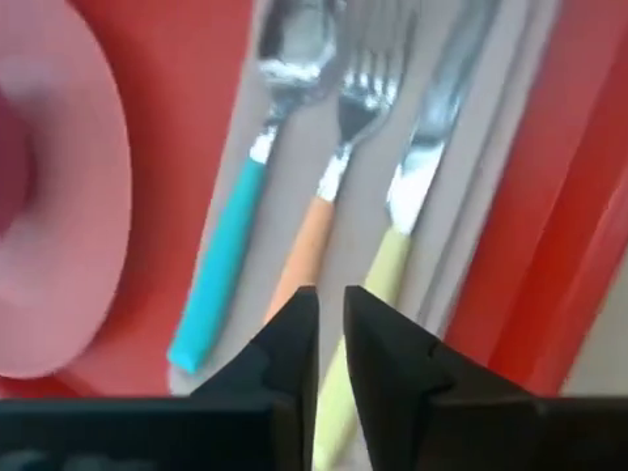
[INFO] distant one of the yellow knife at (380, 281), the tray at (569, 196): yellow knife
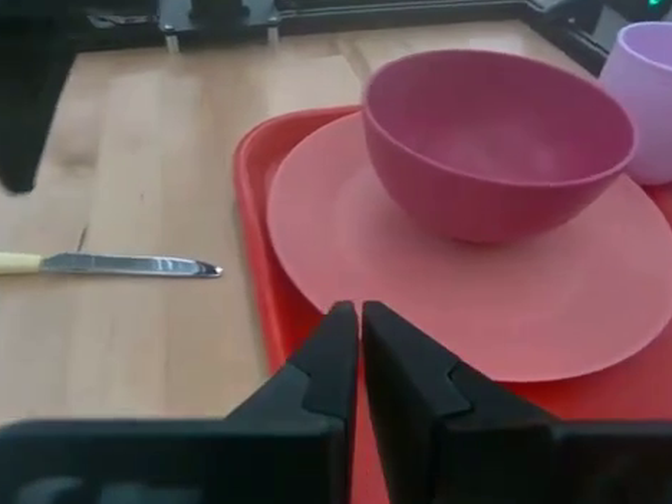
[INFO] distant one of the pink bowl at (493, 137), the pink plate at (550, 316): pink bowl
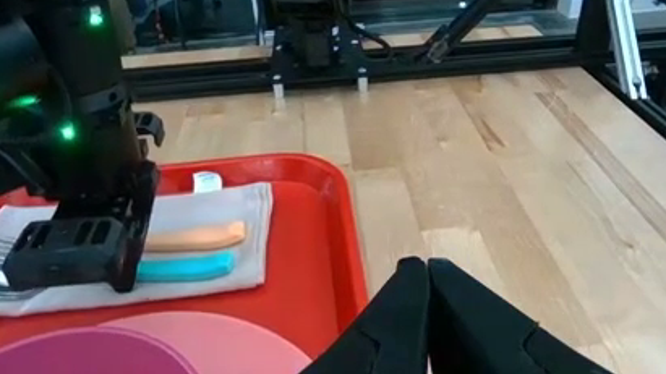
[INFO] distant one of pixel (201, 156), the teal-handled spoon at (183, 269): pixel (201, 156)
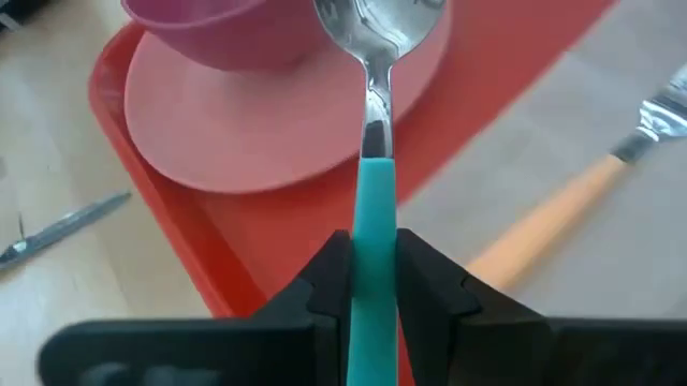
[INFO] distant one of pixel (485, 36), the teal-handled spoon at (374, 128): pixel (485, 36)
